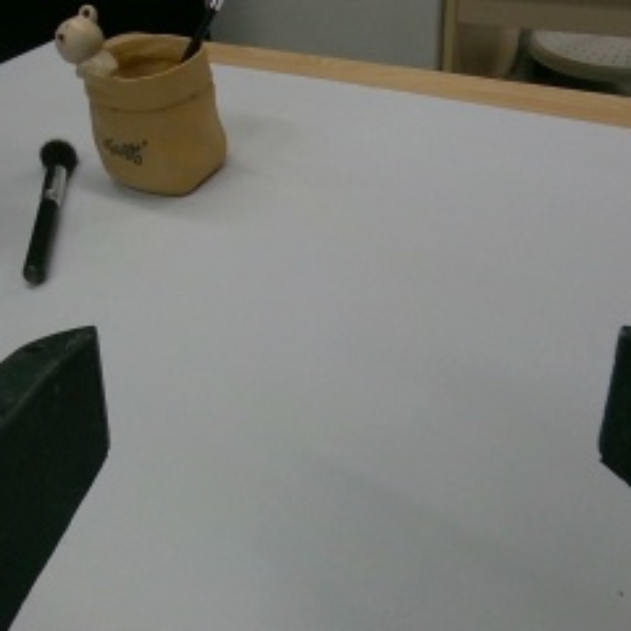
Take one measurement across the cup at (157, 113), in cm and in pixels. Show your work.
Actual size ≈ 7.6 cm
Opposite edges: (94, 127), (215, 101)
Size in the image = √((215 - 94)² + (127 - 101)²) = 124 px
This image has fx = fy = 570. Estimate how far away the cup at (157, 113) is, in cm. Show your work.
Depth = focal length · actual size / size in the image = 570 · 7.6 / 124 = 34.9 cm
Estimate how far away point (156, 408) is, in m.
0.24
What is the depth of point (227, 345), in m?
0.27
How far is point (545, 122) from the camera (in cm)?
38.8
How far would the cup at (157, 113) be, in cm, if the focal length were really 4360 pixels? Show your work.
Depth = focal length · actual size / size in the image = 4360 · 7.6 / 124 = 267.2 cm
